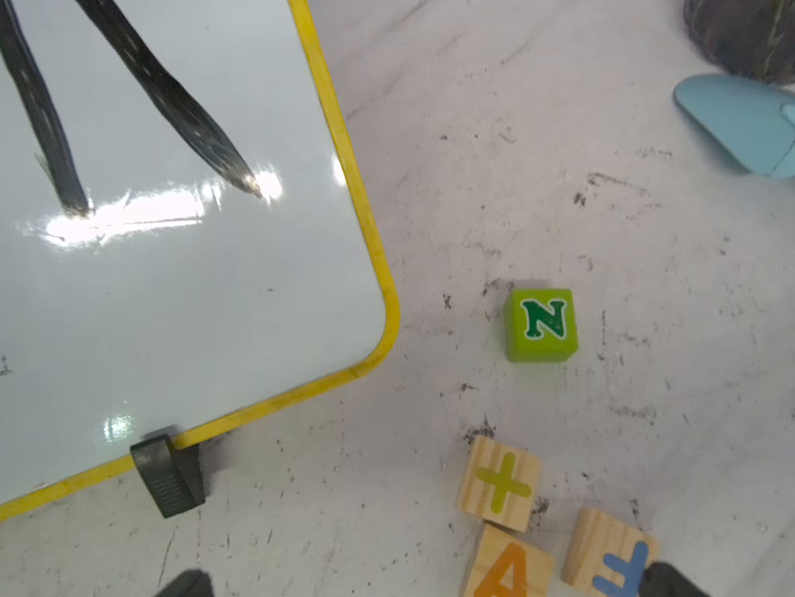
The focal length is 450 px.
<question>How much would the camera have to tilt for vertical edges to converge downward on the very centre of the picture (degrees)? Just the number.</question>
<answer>25</answer>
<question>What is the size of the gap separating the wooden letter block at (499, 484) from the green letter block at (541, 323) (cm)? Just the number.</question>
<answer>4</answer>
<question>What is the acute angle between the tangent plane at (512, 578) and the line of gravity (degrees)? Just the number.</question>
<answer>89</answer>
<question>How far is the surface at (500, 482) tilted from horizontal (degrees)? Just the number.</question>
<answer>1</answer>
